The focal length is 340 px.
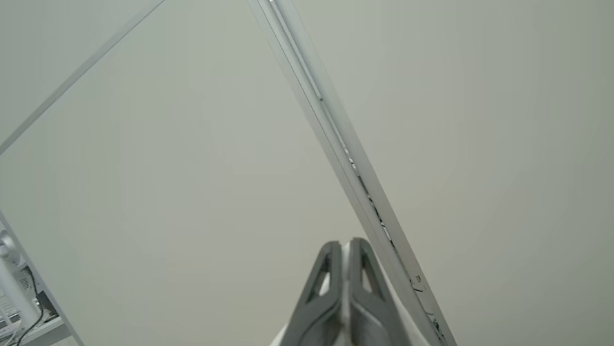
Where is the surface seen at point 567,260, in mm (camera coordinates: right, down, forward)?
(471, 154, 549)

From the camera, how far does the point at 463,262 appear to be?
2.033 ft

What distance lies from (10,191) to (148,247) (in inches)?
18.65

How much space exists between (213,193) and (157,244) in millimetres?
214

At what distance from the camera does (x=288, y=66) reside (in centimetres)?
69.4

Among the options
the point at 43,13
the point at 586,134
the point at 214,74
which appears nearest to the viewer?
the point at 586,134

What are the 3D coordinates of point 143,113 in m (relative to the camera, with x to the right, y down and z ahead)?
(-0.359, -0.128, 0.811)

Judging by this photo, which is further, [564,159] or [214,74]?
[214,74]

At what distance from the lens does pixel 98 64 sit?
83.7cm

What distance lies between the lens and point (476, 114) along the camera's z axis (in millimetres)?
594

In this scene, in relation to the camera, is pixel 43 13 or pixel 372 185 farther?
pixel 43 13

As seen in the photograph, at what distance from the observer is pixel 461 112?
60.3 centimetres

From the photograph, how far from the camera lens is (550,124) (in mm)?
549

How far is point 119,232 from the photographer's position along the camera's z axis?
88.2 centimetres

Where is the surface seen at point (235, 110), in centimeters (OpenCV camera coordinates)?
(-14.5, -12.5, 73.8)

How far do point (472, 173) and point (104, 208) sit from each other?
2.824 ft

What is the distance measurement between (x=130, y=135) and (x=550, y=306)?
95.6 cm

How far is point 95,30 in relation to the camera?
0.820 m

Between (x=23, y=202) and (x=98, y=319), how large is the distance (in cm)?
38.1

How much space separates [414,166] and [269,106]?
1.023ft

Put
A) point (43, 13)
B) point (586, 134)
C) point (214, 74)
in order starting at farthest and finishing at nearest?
point (43, 13) → point (214, 74) → point (586, 134)

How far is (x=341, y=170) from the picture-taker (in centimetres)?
68.9

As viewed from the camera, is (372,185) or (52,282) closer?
(372,185)
